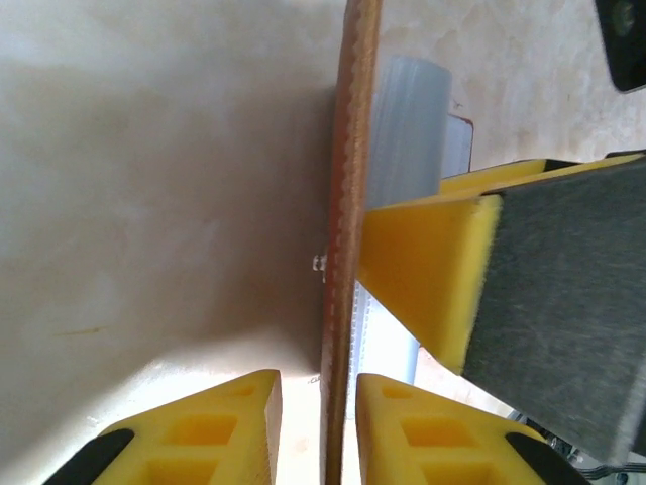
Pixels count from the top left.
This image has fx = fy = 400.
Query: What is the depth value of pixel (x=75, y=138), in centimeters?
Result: ~8.6 cm
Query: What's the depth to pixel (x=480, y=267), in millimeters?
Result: ~72 mm
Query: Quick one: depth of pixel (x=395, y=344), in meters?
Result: ~0.148 m
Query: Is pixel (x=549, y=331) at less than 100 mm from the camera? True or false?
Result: true
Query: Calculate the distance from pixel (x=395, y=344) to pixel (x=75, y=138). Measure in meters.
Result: ~0.119 m
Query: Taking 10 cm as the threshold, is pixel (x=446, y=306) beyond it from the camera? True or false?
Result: false
